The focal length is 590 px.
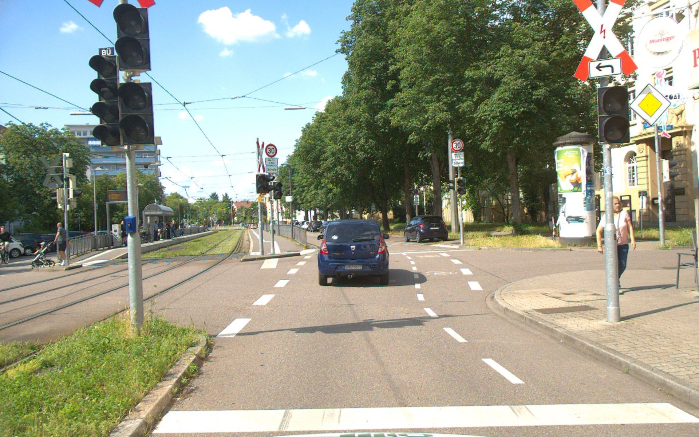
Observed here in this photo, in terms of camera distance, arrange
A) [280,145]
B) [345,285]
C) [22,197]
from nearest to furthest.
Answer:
[345,285], [280,145], [22,197]

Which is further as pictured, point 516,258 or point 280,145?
point 280,145

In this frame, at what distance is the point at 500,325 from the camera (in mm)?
8745

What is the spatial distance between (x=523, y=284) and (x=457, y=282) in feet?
6.07

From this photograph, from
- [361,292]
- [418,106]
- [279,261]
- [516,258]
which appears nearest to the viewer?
[361,292]

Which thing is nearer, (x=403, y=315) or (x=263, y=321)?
(x=263, y=321)

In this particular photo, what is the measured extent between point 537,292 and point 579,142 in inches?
543

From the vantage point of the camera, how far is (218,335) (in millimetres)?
8003

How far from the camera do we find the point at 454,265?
720 inches

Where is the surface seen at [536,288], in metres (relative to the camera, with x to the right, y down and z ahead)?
(3.67, 1.43, 11.94)

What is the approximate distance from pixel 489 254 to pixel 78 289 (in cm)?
1364

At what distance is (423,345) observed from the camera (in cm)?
736

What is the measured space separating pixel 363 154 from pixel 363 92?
10.1m

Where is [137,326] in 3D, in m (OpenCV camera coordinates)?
(-2.72, 1.33, 7.35)

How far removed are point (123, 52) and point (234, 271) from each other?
450 inches

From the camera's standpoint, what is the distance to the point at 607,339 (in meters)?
7.13

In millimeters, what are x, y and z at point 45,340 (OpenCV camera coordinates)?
(-4169, 1615, 7917)

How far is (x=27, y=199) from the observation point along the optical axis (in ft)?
205

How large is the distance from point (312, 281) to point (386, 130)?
23495 mm

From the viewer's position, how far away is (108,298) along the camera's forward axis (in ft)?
41.0

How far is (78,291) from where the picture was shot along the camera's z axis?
1410cm

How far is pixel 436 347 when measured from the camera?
7.20 metres

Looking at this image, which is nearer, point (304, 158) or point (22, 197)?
point (304, 158)
